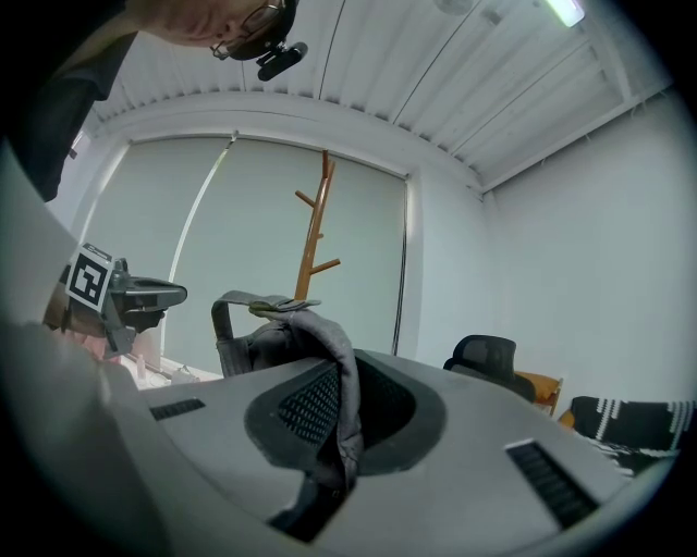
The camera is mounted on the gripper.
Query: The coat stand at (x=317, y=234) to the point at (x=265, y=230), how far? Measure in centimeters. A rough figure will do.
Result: Just about 89cm.
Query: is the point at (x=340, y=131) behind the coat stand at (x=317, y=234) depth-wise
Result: yes
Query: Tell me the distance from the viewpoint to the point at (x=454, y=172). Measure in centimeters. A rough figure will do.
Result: That's 157cm.
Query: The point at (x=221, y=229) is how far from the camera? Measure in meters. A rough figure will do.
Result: 1.06m, roughly.
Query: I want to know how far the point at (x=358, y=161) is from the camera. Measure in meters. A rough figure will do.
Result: Depth: 1.50m.
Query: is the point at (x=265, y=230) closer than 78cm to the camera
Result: no
